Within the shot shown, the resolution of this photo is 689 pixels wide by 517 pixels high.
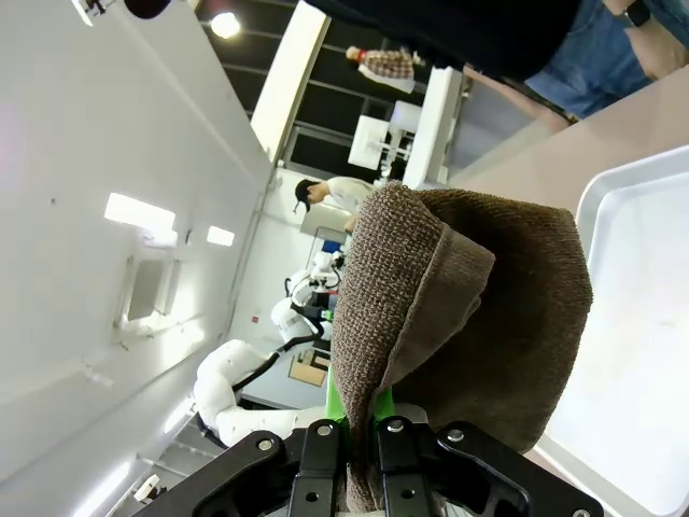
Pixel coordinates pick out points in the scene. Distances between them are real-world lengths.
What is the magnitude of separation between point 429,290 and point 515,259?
0.045 meters

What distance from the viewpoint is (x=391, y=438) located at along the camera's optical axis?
9.9 cm

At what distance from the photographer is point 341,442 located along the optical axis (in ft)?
0.331

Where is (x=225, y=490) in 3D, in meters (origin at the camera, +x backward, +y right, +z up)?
(-0.083, -0.027, -0.053)

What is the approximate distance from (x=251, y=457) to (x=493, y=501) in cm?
6.4

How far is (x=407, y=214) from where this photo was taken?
106 millimetres

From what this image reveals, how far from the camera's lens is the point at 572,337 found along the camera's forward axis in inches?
5.35

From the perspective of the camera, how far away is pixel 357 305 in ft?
0.374

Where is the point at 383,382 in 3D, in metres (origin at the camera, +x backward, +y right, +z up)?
(-0.114, 0.014, -0.034)

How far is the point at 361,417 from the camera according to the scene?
0.115 m

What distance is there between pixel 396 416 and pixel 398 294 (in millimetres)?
35

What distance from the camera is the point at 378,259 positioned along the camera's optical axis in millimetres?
111

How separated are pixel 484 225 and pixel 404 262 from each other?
0.130 feet

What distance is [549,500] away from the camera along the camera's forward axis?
0.068 metres

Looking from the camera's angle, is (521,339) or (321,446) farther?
(521,339)

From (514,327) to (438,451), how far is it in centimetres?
6.7

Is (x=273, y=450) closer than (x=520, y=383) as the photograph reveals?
Yes

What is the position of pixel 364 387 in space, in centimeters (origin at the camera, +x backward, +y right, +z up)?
(-11.4, 0.9, -3.5)

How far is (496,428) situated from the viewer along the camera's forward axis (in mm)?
150

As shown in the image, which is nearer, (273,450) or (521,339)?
(273,450)

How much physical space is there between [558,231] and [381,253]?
7.0cm
